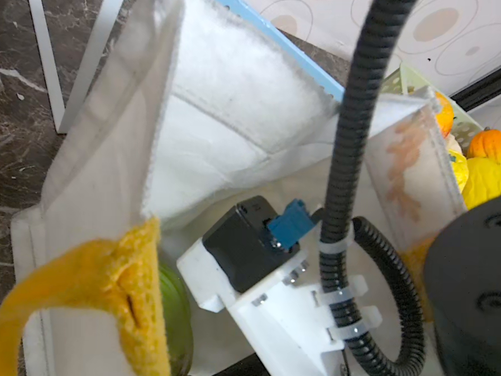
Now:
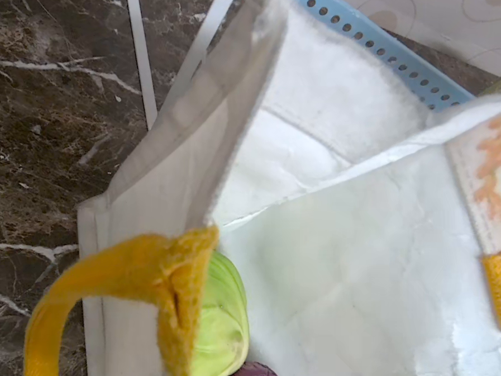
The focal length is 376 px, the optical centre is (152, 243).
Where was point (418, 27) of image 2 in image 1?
[315, 32]
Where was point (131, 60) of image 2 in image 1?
[34, 55]
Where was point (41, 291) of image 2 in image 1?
out of view
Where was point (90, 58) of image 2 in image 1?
out of view
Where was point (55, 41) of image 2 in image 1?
out of view
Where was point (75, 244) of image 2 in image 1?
out of view
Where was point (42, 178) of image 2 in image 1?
out of view
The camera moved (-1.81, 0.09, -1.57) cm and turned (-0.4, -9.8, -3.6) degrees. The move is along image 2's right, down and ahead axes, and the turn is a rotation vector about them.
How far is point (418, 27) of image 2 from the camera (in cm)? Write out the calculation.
Same point in image 1: (315, 32)
Lens distortion: small, but non-square pixels can throw off triangulation
Depth by eye: about 54.4 cm
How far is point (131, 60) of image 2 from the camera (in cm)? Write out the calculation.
Same point in image 1: (34, 55)
Lens distortion: small, but non-square pixels can throw off triangulation
Depth by eye: about 37.4 cm
